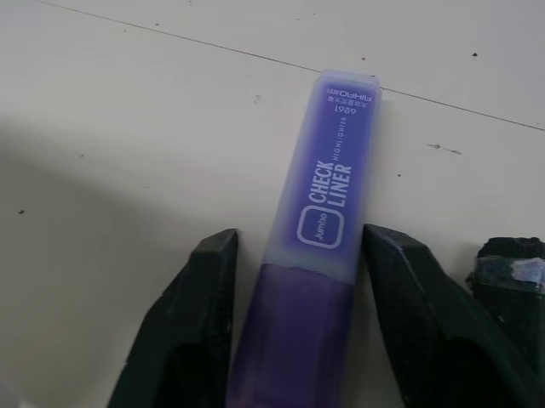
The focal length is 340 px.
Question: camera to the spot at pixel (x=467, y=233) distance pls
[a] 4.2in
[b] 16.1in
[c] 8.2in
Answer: a

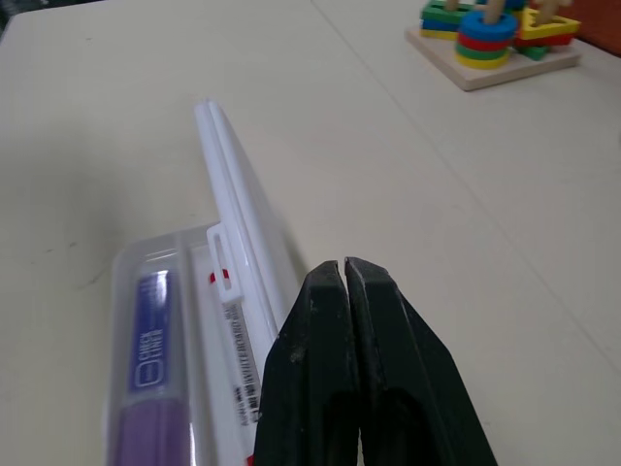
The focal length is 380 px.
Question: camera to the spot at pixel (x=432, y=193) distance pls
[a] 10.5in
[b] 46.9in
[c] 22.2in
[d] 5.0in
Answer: a

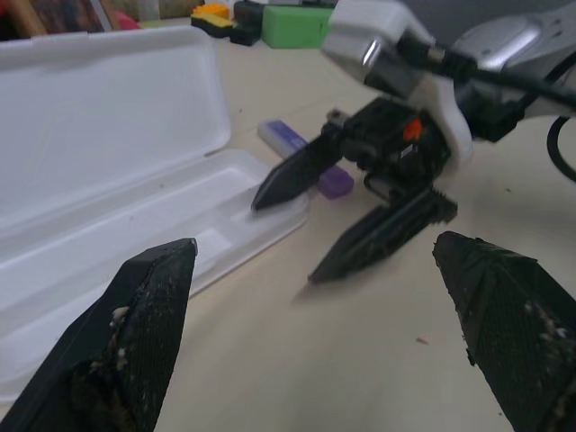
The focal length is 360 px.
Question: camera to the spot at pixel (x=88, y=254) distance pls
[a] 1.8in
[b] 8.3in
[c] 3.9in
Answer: b

